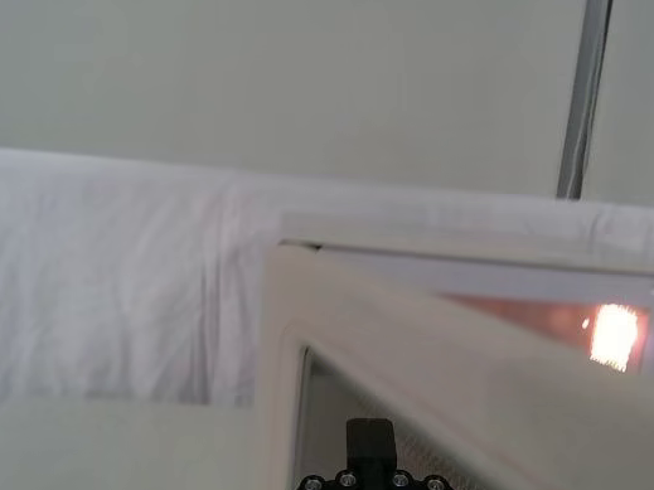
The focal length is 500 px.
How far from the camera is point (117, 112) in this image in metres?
0.879

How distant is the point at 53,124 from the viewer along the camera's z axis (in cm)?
87.1

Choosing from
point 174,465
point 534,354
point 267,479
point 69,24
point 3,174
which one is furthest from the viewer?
point 69,24

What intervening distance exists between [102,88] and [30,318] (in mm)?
414

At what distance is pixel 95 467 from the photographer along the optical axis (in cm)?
49.9

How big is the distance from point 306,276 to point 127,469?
34.3 centimetres

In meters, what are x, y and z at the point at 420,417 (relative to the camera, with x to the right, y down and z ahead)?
(0.040, 0.073, 0.209)

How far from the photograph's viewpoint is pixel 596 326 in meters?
0.368

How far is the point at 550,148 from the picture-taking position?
949mm

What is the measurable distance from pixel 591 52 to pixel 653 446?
3.234ft

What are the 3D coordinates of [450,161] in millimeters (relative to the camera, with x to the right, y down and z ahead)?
(234, -157, 942)

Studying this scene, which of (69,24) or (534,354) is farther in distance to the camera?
(69,24)

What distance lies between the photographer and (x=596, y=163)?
3.122ft

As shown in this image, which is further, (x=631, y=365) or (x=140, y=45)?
(x=140, y=45)

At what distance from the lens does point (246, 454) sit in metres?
0.544

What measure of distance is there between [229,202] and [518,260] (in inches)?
17.08

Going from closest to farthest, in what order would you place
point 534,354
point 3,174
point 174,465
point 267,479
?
point 534,354 < point 267,479 < point 174,465 < point 3,174

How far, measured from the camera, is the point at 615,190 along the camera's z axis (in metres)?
0.959

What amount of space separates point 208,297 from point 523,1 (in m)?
0.763

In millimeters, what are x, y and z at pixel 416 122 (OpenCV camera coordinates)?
(167, -227, 929)

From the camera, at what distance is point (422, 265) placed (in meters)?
0.347

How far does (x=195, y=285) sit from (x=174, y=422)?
18.8 centimetres

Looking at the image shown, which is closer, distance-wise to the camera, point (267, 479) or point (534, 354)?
point (534, 354)
